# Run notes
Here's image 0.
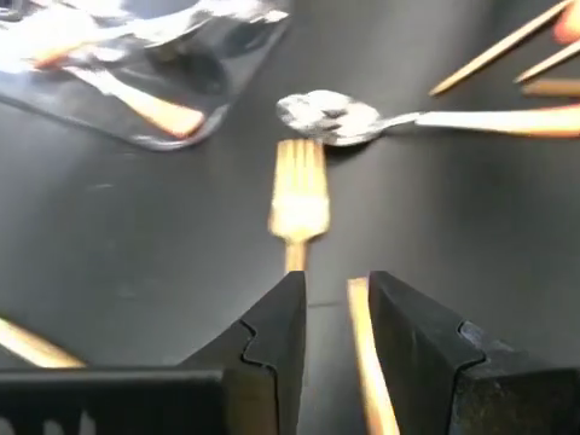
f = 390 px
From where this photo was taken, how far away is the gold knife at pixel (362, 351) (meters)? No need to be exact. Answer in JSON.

{"estimate_m": 0.16}

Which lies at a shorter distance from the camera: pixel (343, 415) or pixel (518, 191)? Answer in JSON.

{"estimate": "pixel (343, 415)"}

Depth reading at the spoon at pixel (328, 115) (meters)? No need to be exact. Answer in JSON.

{"estimate_m": 0.21}

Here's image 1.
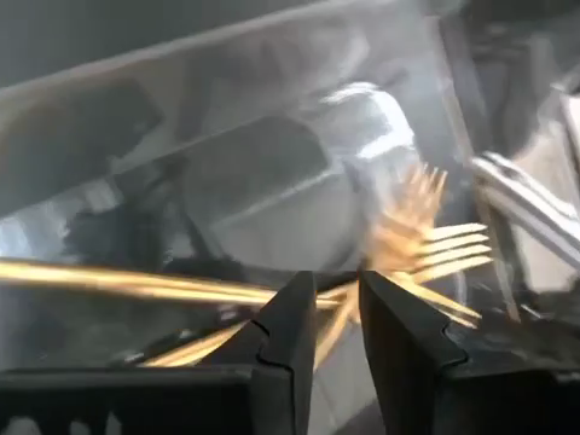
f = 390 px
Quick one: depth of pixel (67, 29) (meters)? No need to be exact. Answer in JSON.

{"estimate_m": 0.15}

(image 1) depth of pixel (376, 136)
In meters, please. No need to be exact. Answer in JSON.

{"estimate_m": 0.21}

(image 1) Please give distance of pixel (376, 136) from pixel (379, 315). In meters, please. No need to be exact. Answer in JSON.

{"estimate_m": 0.14}

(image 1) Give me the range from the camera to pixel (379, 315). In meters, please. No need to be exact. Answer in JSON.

{"estimate_m": 0.08}

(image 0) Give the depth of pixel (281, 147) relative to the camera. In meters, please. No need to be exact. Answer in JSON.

{"estimate_m": 0.22}

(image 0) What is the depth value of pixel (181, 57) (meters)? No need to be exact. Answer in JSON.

{"estimate_m": 0.25}

